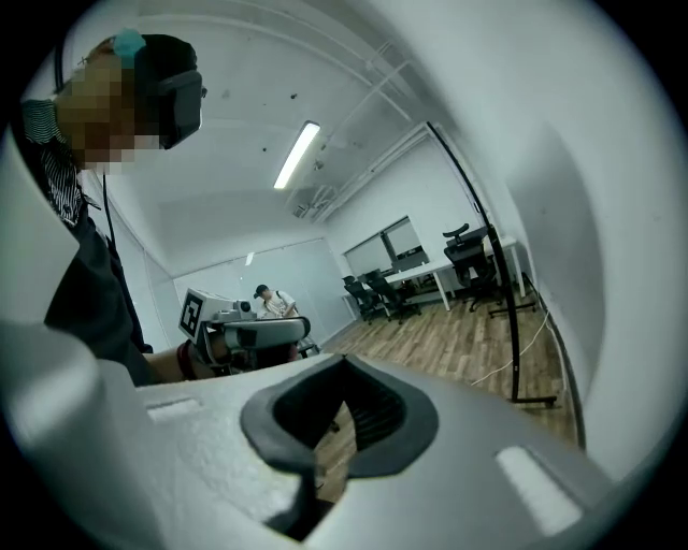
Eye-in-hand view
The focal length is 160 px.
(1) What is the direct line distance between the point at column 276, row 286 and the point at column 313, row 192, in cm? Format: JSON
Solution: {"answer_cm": 268.1}
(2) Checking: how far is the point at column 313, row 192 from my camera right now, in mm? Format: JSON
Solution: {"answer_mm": 4154}
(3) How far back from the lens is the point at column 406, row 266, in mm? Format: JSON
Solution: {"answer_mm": 3341}
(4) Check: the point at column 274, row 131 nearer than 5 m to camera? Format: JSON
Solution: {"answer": true}
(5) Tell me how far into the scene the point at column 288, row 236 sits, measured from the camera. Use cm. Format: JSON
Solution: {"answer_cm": 389.9}
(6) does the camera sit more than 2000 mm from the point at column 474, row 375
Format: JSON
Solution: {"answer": false}
